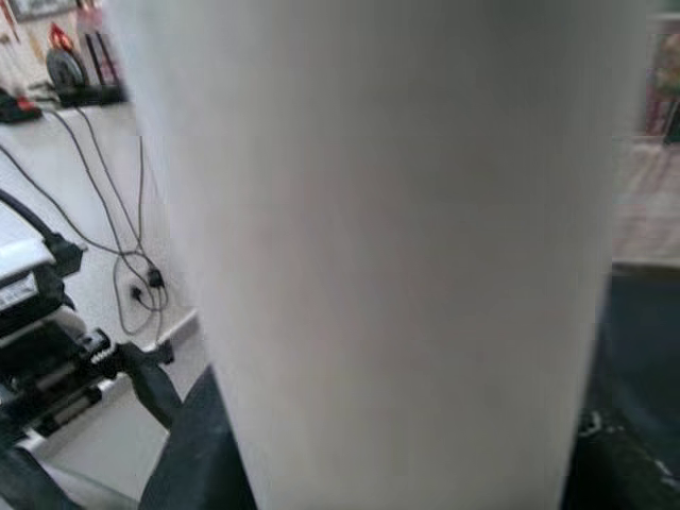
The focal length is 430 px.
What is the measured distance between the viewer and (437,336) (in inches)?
1.97

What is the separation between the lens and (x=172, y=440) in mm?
62

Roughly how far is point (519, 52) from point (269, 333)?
40 millimetres

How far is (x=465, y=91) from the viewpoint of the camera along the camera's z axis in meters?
0.041

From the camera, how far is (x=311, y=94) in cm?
4.1

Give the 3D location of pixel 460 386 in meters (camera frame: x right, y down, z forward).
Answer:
(0.015, 0.017, 0.053)

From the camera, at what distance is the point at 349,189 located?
0.145 feet

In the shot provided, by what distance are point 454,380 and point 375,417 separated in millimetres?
11

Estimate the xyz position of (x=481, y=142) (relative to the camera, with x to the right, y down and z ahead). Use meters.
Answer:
(0.014, -0.010, 0.042)

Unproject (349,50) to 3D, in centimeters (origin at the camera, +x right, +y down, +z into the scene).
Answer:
(0.1, -1.8, 4.0)

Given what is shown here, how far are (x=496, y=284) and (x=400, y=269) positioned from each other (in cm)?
1.1

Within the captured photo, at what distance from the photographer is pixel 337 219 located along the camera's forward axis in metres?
0.045

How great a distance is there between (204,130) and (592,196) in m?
0.042

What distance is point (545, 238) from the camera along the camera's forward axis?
0.047 meters

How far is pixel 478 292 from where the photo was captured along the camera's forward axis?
4.8cm

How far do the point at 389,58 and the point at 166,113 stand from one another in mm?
24

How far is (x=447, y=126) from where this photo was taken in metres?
0.042
